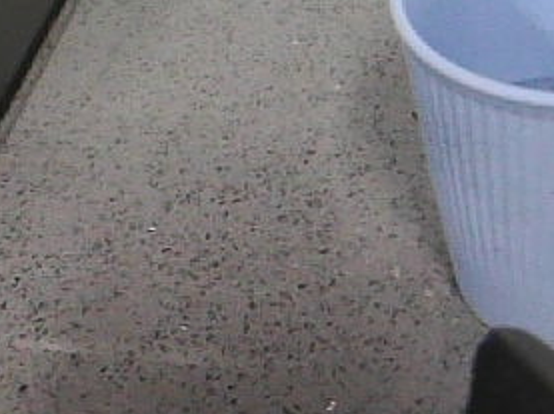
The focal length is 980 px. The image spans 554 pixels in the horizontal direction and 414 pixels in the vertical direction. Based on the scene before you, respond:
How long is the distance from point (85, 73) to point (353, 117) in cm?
12.0

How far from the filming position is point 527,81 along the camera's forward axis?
0.29 m

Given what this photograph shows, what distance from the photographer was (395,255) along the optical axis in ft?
1.05

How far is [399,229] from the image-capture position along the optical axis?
1.073 feet

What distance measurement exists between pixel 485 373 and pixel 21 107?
0.32 m

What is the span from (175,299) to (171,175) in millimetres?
57

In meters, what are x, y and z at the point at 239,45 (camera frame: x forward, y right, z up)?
(0.407, -0.016, 0.068)

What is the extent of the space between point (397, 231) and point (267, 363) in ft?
0.21

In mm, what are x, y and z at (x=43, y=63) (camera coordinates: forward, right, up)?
(418, -102, 63)

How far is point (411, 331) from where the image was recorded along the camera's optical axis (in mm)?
300

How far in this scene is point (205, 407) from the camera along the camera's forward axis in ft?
0.96

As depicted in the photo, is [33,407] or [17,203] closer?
[33,407]

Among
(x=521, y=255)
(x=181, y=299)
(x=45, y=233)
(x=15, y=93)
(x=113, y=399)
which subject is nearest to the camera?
(x=521, y=255)

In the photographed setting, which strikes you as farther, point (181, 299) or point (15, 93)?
point (15, 93)

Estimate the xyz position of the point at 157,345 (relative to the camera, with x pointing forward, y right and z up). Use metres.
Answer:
(0.309, -0.038, -0.043)

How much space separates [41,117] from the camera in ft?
1.29

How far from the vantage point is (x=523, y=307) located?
0.27 meters

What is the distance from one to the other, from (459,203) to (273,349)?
0.08m

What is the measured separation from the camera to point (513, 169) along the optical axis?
8.90 inches

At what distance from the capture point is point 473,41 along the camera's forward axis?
0.902ft

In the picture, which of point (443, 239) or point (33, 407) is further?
point (443, 239)

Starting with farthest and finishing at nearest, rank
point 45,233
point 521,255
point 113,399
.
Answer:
point 45,233 > point 113,399 > point 521,255
